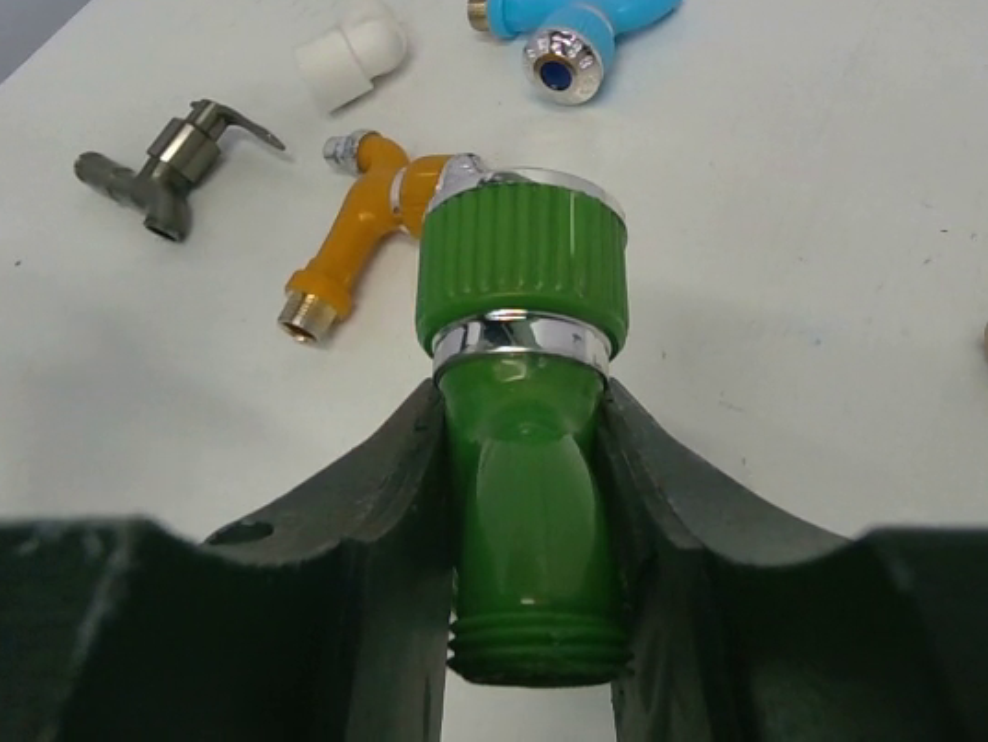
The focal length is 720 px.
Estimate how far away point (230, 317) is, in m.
0.328
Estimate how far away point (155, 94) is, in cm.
46.0
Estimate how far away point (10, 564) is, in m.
0.033
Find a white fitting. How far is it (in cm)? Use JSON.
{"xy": [341, 61], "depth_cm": 36.7}
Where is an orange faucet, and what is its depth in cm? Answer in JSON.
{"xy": [387, 199], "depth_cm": 30.3}
